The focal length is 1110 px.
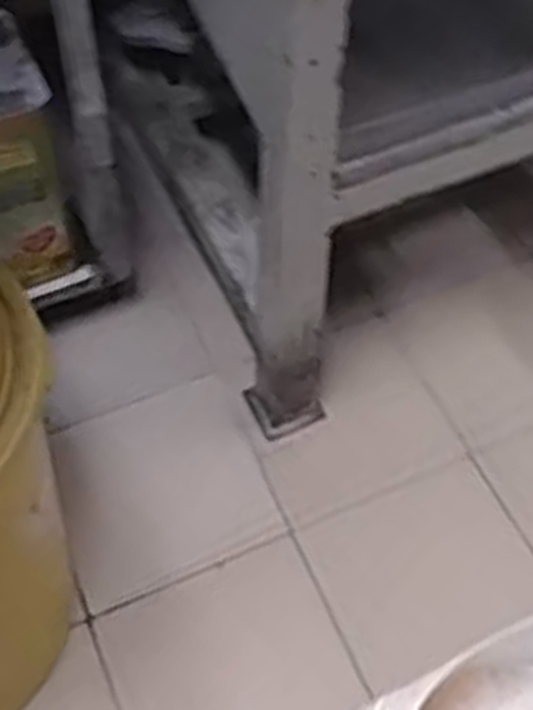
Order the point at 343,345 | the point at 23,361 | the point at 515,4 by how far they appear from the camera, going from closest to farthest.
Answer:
the point at 23,361, the point at 515,4, the point at 343,345

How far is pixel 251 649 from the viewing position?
1624 mm

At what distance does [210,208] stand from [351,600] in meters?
0.694

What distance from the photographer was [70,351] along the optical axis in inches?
70.53

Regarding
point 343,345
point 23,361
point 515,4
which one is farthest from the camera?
point 343,345

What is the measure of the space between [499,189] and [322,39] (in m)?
0.848

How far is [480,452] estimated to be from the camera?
5.683 ft

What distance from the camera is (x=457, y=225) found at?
199.2 centimetres

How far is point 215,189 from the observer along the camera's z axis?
193.1 cm

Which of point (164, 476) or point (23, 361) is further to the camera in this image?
point (164, 476)

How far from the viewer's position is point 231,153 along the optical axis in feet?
6.466

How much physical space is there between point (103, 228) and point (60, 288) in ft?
0.414

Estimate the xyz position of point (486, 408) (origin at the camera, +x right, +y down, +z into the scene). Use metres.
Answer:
(0.348, 0.082, 1.760)

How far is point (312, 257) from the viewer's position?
4.913ft

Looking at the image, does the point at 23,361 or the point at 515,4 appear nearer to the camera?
the point at 23,361

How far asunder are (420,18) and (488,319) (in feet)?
2.116

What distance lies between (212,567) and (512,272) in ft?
2.419

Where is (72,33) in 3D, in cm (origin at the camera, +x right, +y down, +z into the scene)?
(-25.4, -41.9, 140.9)

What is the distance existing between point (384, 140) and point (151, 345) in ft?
1.797

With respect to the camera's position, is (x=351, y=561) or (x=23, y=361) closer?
(x=23, y=361)

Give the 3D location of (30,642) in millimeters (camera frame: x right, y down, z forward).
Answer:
(-302, 362, 1506)

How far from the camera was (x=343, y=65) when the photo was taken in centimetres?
131.3

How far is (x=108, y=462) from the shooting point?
5.798ft
